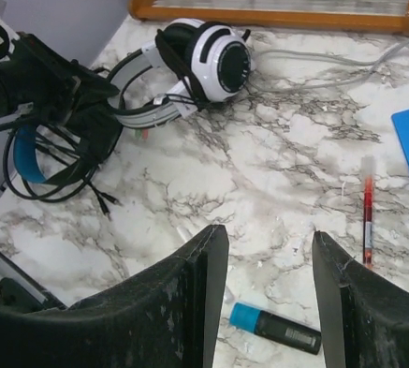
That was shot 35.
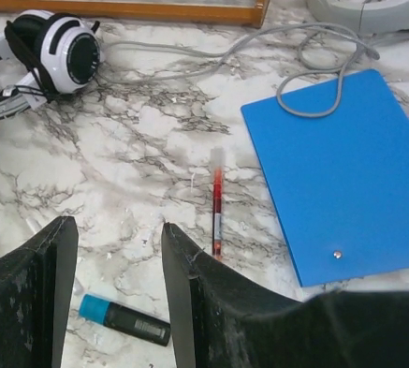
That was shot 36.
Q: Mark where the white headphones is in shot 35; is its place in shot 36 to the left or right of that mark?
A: left
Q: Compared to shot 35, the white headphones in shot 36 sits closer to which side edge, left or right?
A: left
